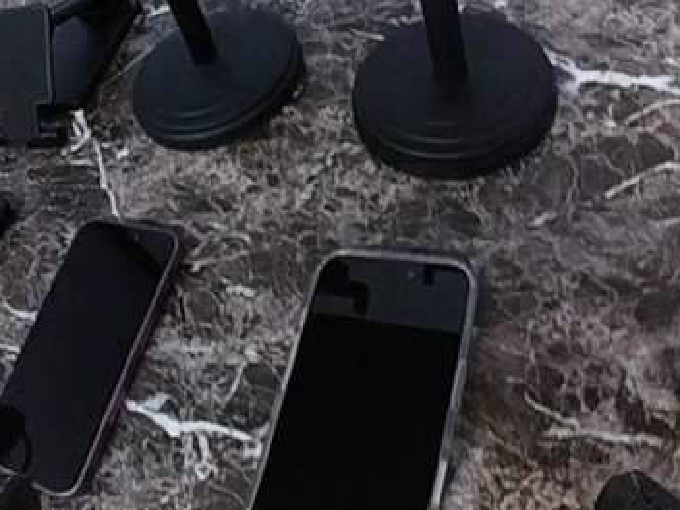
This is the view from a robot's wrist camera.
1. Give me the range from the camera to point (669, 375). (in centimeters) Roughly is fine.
Roughly 25 cm.
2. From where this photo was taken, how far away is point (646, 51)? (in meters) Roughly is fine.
Roughly 0.34 m from the viewpoint.
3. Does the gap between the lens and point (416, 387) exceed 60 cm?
nope
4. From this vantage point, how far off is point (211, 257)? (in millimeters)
The depth is 337 mm.
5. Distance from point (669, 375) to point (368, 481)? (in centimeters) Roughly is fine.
It's about 13 cm.
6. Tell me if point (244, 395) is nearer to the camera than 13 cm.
nope
